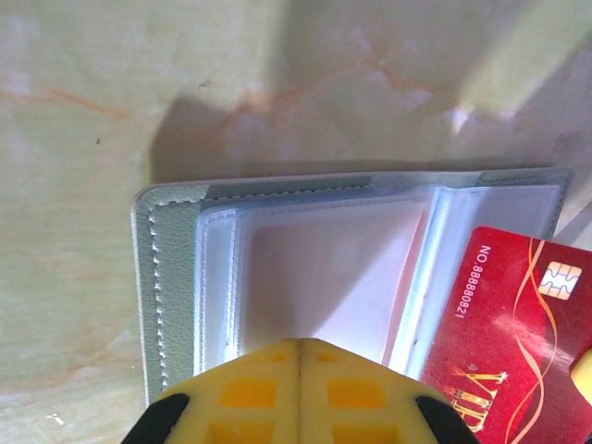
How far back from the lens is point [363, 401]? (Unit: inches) Approximately 2.6 inches.
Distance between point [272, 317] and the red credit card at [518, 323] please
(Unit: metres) Roughly 0.080 metres.
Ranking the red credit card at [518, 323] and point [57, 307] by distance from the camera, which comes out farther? The red credit card at [518, 323] is the farther one.
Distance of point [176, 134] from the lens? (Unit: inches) The depth is 2.8 inches.
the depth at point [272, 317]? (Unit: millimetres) I'd estimate 87 millimetres.
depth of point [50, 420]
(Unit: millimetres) I'd say 82 millimetres.
